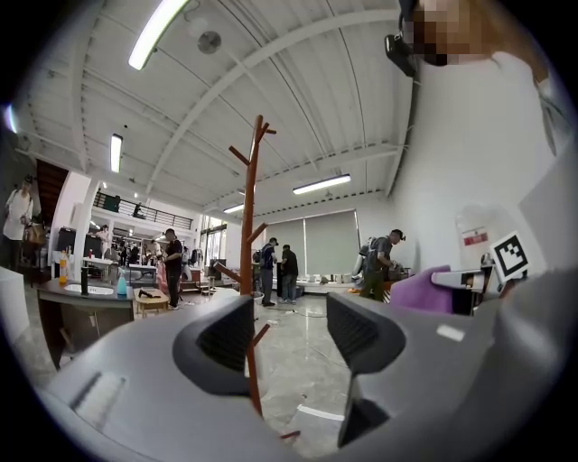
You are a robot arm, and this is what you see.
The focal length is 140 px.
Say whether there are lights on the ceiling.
Yes, there are long lights on the ceiling.
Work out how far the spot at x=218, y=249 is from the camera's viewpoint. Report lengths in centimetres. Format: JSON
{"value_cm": 457}
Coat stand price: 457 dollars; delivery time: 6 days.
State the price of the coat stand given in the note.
The coat stand's price is 457 dollars.
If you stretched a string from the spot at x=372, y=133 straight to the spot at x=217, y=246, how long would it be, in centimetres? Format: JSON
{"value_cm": 535}
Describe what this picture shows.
A fisheye view past two black gripper fingers shows a brown wooden stand with pegs in a bright white workshop, with several people standing and working in the background.
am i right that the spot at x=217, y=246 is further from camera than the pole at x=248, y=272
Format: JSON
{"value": true}
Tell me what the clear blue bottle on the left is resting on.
The blue bottle is on the grey-topped table.
